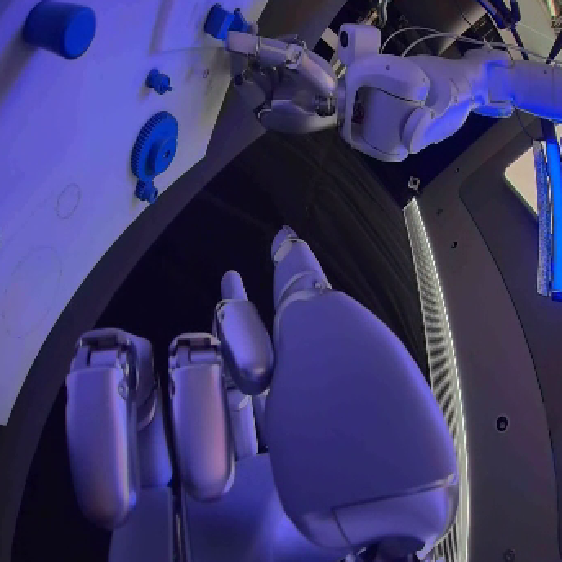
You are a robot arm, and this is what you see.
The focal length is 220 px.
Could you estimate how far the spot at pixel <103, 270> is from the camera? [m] Estimated at 0.232 metres.
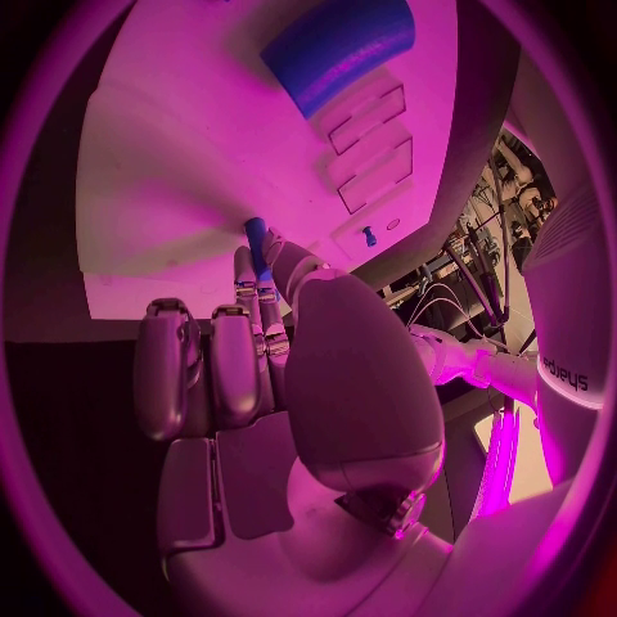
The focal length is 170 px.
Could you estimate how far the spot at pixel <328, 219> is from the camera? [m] Estimated at 0.173 metres.
